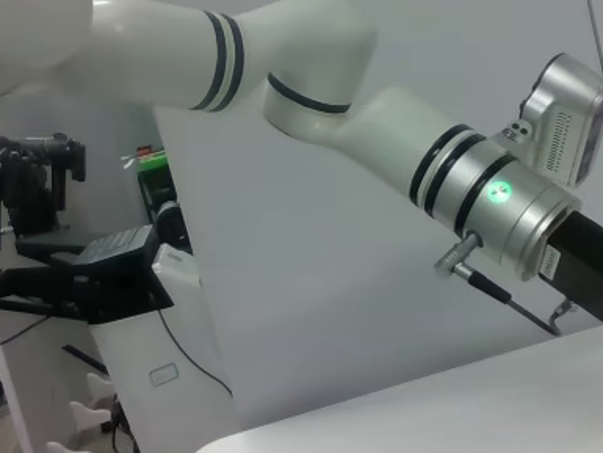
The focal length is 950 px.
Does the camera see pixel (38,361) at a greater distance than pixel (469,97)? (yes/no) Yes.
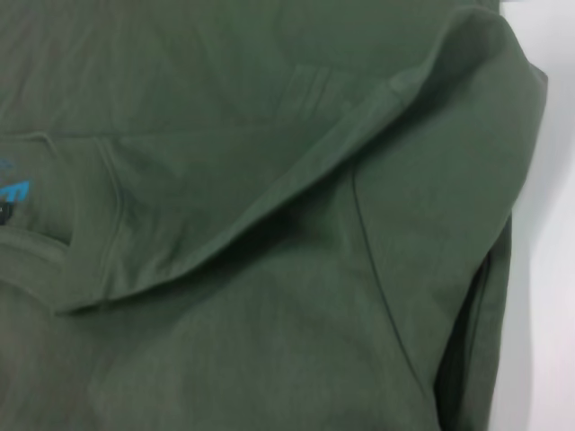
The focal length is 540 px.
Does the camera see pixel (62,149) at a greater distance than pixel (129,265)? (yes/no) Yes.
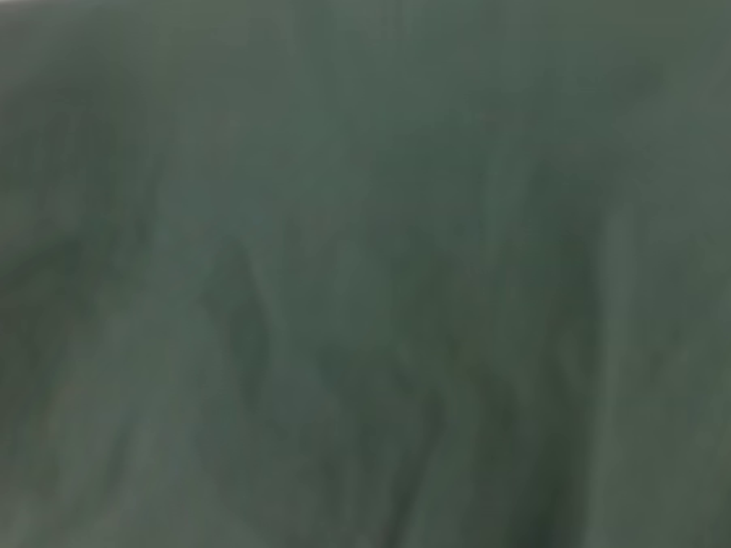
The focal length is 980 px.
Does the camera see pixel (386,420) at a greater distance than pixel (286,159)? (yes/no) No.
